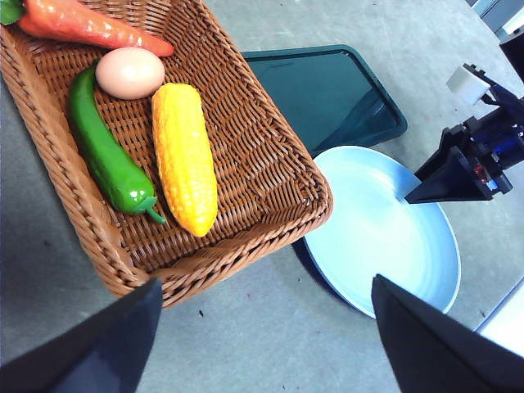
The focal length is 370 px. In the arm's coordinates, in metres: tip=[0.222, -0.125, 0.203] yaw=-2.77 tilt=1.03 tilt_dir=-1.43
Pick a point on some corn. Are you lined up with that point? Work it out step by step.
Corn: pixel (185, 156)
Going straight down, the gripper lands at: (177, 383)
Gap right in the picture ≈ -0.026 m (as if seen from straight overhead; perspective puts the point's pixel right of the landing spot)
Gap up in the picture ≈ 0.150 m
Picture right, in the arm's axes = (cos(yaw), sin(yaw)) = (cos(-2.77), sin(-2.77)) = (-0.932, -0.363)
Picture up, in the arm's axes = (-sin(yaw), cos(yaw)) = (0.363, -0.932)
Move = gap right × picture right + gap up × picture up = -0.026 × (-0.932, -0.363) + 0.150 × (0.363, -0.932) = (0.079, -0.130) m
Target = tip + move = (0.222, -0.125) + (0.079, -0.130) = (0.301, -0.255) m
Distance to move = √(0.079² + (-0.130)²) = 0.152 m
Lined up (within 0.02 m)? 0.152 ≥ 0.02, so no
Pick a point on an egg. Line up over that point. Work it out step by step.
Egg: pixel (129, 72)
Going straight down, the gripper lands at: (177, 383)
Gap right in the picture ≈ -0.084 m
Gap up in the picture ≈ 0.226 m
Picture right, in the arm's axes = (cos(yaw), sin(yaw)) = (cos(-2.77), sin(-2.77)) = (-0.932, -0.363)
Picture up, in the arm's axes = (-sin(yaw), cos(yaw)) = (0.363, -0.932)
Move = gap right × picture right + gap up × picture up = -0.084 × (-0.932, -0.363) + 0.226 × (0.363, -0.932) = (0.160, -0.180) m
Target = tip + move = (0.222, -0.125) + (0.160, -0.180) = (0.382, -0.305) m
Distance to move = √(0.160² + (-0.180)²) = 0.241 m
Lined up already (within 0.02 m)? 0.241 ≥ 0.02, so no
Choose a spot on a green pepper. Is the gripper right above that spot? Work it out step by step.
Green pepper: pixel (106, 155)
Going straight down, the gripper lands at: (177, 383)
Gap right in the picture ≈ -0.082 m
Gap up in the picture ≈ 0.142 m
Picture right, in the arm's axes = (cos(yaw), sin(yaw)) = (cos(-2.77), sin(-2.77)) = (-0.932, -0.363)
Picture up, in the arm's axes = (-sin(yaw), cos(yaw)) = (0.363, -0.932)
Move = gap right × picture right + gap up × picture up = -0.082 × (-0.932, -0.363) + 0.142 × (0.363, -0.932) = (0.128, -0.103) m
Target = tip + move = (0.222, -0.125) + (0.128, -0.103) = (0.350, -0.228) m
Distance to move = √(0.128² + (-0.103)²) = 0.164 m
Lined up (within 0.02 m)? 0.164 ≥ 0.02, so no
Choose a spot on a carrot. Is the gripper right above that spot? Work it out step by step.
Carrot: pixel (91, 27)
Going straight down, the gripper lands at: (177, 383)
Gap right in the picture ≈ -0.121 m
Gap up in the picture ≈ 0.252 m
Picture right, in the arm's axes = (cos(yaw), sin(yaw)) = (cos(-2.77), sin(-2.77)) = (-0.932, -0.363)
Picture up, in the arm's axes = (-sin(yaw), cos(yaw)) = (0.363, -0.932)
Move = gap right × picture right + gap up × picture up = -0.121 × (-0.932, -0.363) + 0.252 × (0.363, -0.932) = (0.204, -0.191) m
Target = tip + move = (0.222, -0.125) + (0.204, -0.191) = (0.426, -0.316) m
Distance to move = √(0.204² + (-0.191)²) = 0.279 m
Lined up (within 0.02 m)? 0.279 ≥ 0.02, so no
